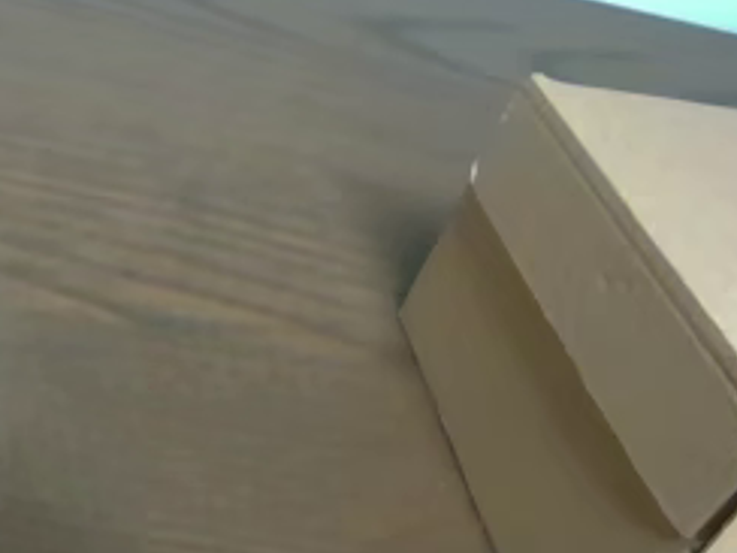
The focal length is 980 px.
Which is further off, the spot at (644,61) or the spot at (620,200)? the spot at (644,61)
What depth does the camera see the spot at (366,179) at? 42.8cm
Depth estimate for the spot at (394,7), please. 56.4cm
